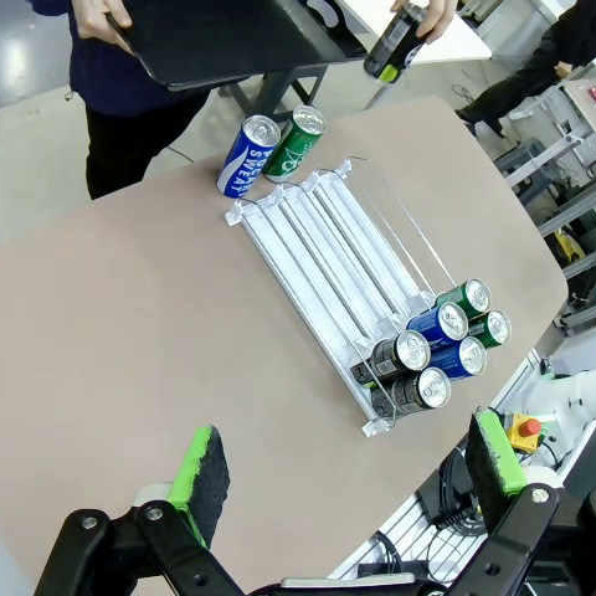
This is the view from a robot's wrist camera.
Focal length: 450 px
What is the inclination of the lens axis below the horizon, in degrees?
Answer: 59°
